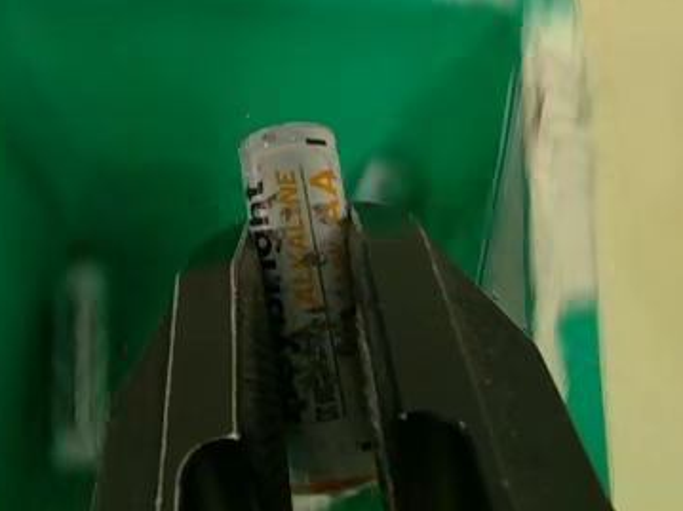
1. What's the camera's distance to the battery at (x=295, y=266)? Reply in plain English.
The z-distance from the camera to the battery at (x=295, y=266) is 9.2 centimetres.
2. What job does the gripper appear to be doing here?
Picking up or holding an AA battery.
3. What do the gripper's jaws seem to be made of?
They look like dark metal or a hard, dark plastic.
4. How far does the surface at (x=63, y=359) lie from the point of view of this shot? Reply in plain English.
The estimated depth of the surface at (x=63, y=359) from the camera is 17.9 centimetres.
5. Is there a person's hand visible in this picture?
No, there is no hand in view.
